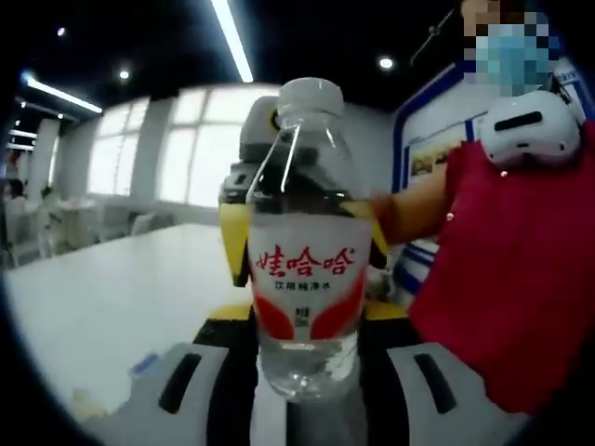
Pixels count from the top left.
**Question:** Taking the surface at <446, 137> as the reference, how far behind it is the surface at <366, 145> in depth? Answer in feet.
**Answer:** 3.5 feet.

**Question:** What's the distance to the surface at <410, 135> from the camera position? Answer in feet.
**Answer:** 6.4 feet.

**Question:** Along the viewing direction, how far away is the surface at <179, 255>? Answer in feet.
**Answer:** 3.1 feet.

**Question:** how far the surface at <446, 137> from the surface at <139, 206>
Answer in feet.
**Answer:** 13.1 feet.

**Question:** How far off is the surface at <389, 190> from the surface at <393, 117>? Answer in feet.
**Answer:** 3.5 feet.

